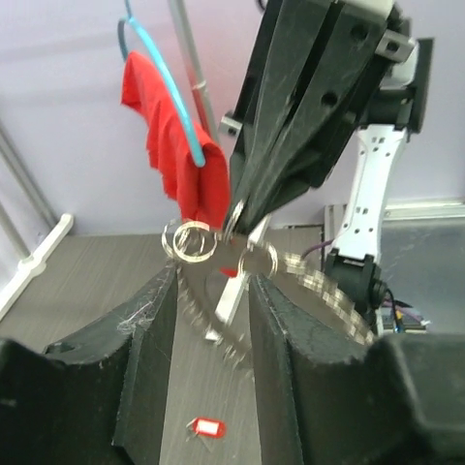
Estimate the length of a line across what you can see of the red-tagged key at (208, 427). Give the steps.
Physical size: about 5.3 cm
Edge pixels: (190, 423), (225, 431)
Size in the image = sqrt((225 - 190)^2 + (431 - 423)^2) = 36 px
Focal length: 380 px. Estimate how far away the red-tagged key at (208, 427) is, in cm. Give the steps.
Distance from the camera = focal length * physical size / size in the image = 380 * 5.3 / 36 = 55.9 cm
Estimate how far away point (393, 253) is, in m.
0.698
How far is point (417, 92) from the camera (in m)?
0.499
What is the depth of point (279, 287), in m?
0.170
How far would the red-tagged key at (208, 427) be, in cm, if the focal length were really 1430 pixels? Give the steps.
Distance from the camera = focal length * physical size / size in the image = 1430 * 5.3 / 36 = 210.5 cm
